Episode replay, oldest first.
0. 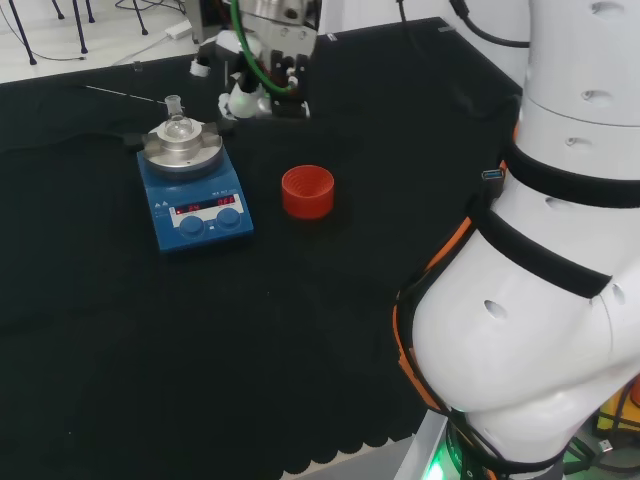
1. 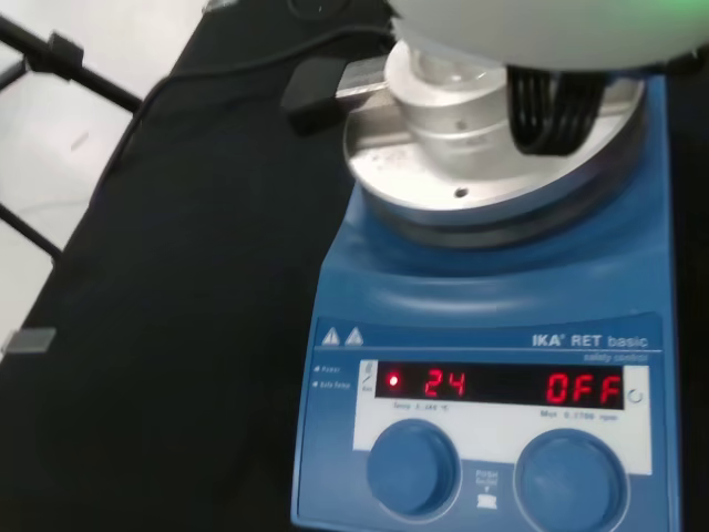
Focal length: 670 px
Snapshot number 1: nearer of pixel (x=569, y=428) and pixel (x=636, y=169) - Pixel (x=569, y=428).
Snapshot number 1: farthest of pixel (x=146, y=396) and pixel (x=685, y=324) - Pixel (x=146, y=396).
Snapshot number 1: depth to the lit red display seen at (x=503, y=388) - 28 centimeters.
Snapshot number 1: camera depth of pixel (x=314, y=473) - 30 centimeters.
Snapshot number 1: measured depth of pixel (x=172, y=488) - 37 centimeters.
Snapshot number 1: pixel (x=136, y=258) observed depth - 51 centimeters.
